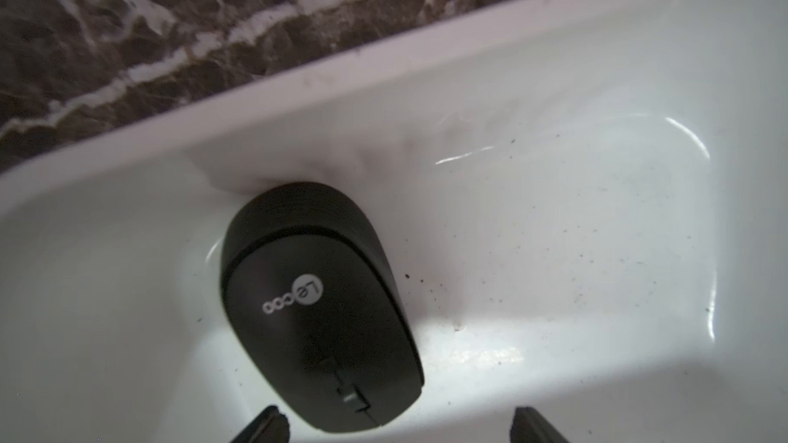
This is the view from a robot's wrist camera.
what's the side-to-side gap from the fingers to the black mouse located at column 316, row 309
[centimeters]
To line the gripper up with the black mouse located at column 316, row 309, it needs to move 2.6cm to the left.
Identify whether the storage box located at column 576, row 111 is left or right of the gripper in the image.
Relative to my fingers, the storage box located at column 576, row 111 is on my right.
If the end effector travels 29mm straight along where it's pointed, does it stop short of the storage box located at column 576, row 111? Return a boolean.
true
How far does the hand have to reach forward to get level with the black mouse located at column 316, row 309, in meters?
The approach-axis offset between the TCP and the black mouse located at column 316, row 309 is 0.013m.
